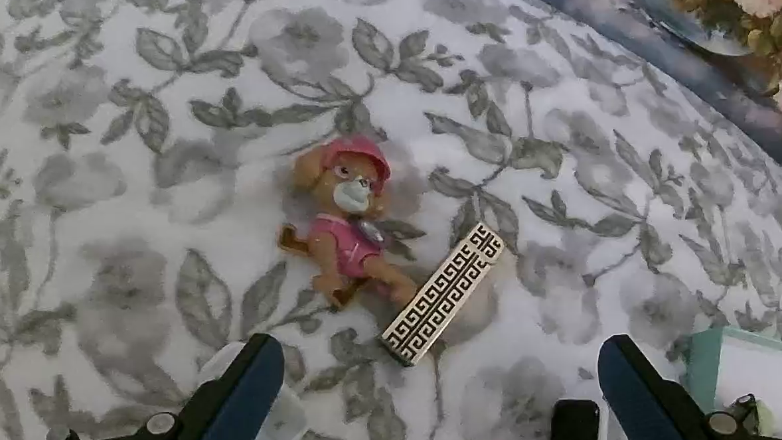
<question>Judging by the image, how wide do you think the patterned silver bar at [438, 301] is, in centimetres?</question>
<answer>~2.0 cm.</answer>
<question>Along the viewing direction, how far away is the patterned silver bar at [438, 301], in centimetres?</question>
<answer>~18.6 cm.</answer>
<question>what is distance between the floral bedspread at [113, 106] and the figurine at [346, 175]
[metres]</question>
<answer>~0.161 m.</answer>
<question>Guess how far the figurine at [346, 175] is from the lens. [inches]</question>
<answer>~7.0 in.</answer>
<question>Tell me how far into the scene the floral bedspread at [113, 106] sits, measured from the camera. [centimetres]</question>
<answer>~18.0 cm.</answer>
